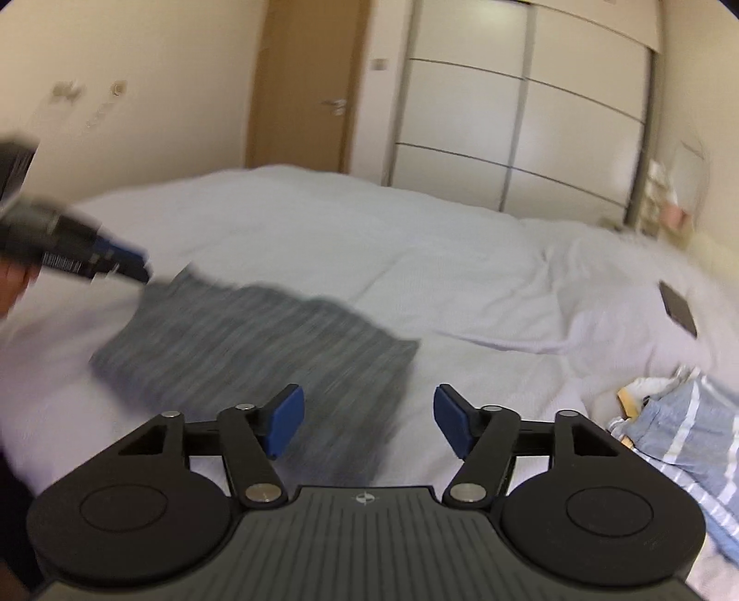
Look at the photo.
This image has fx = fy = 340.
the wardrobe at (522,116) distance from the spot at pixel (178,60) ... 237.4 cm
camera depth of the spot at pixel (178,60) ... 163.5 cm
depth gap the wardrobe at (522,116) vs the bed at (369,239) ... 117.0 cm
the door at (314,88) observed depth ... 224.4 cm
